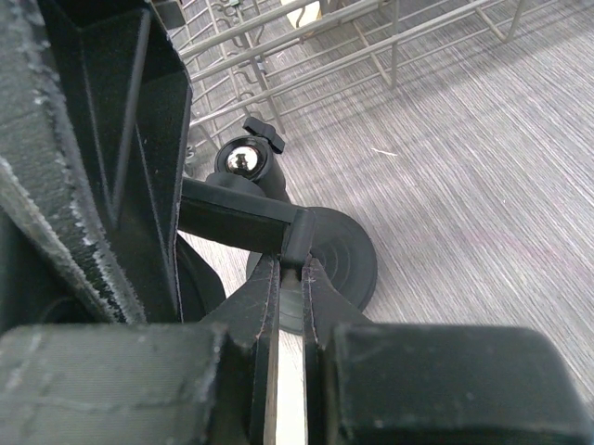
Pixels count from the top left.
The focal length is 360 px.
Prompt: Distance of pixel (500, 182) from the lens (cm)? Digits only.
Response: 30.8

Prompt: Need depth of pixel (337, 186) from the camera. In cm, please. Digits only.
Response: 34.2

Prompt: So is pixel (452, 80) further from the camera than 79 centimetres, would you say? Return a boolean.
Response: False

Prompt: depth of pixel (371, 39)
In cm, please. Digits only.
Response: 40.0

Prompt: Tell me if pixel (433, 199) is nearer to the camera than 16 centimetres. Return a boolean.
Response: False

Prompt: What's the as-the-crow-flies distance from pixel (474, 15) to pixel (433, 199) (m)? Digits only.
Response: 0.224

